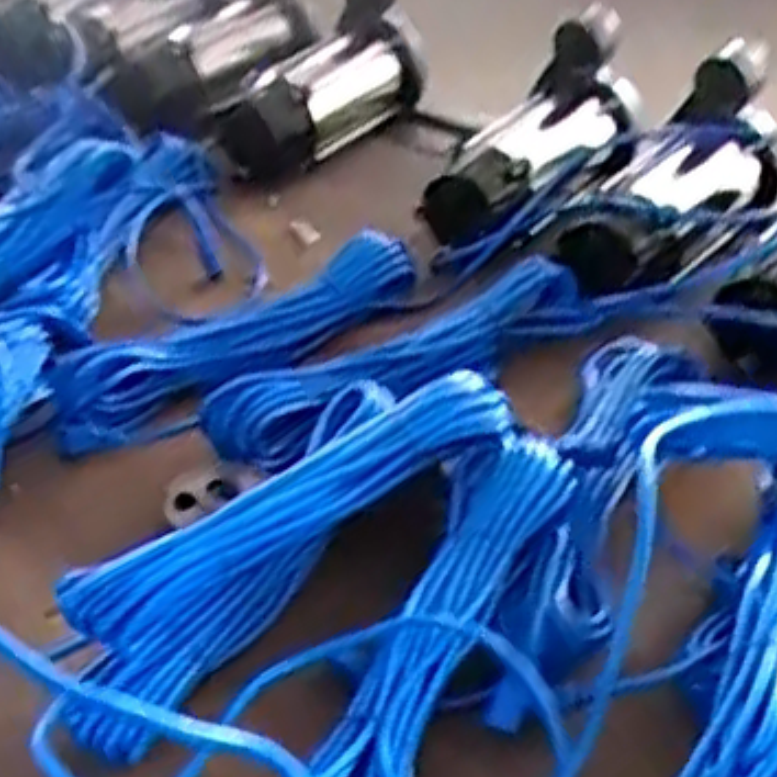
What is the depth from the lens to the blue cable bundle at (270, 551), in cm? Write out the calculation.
Edge pixels: (68, 733), (477, 374)
Physical size parallel to the image plane ≈ 36.1 cm
Size in pixels = √((477 - 68)² + (733 - 374)²) = 544 px
Focal length ≈ 1260 px
Distance from the camera = focal length × physical size / size in pixels = 1260 × 36.1 / 544 = 83.6 cm
